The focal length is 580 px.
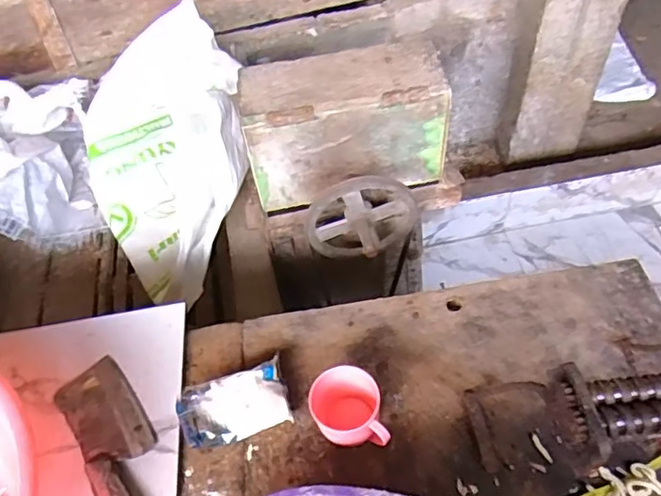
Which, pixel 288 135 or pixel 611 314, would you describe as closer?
pixel 611 314

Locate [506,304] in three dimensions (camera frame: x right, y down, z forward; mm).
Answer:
(229, 74, 756)

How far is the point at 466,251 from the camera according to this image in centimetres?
183.7

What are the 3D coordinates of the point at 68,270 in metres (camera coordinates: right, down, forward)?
(-0.623, 0.054, 1.380)

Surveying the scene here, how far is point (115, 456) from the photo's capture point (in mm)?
655

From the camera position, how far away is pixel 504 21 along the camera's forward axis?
179.9 centimetres

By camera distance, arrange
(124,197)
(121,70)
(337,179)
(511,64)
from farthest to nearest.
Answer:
(511,64) > (121,70) > (124,197) > (337,179)

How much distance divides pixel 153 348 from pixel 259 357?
137mm

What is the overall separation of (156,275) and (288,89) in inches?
18.58

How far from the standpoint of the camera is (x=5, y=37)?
5.133 feet

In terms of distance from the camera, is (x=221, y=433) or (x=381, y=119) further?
(x=381, y=119)

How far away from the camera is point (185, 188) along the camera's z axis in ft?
3.856

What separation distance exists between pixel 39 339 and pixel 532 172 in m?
1.457

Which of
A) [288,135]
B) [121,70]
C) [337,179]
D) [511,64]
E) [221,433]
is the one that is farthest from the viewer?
[511,64]

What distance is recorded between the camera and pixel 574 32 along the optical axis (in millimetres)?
1690

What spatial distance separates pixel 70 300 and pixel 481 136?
150.7 cm

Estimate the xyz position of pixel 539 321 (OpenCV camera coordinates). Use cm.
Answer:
(26.5, 9.3, 73.7)

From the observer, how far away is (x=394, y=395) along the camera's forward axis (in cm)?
69.3

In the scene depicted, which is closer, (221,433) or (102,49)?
(221,433)

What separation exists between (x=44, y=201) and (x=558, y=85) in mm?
1523

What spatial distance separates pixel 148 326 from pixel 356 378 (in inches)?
11.75

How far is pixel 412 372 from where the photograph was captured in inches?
27.82

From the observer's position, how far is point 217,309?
1.254 m
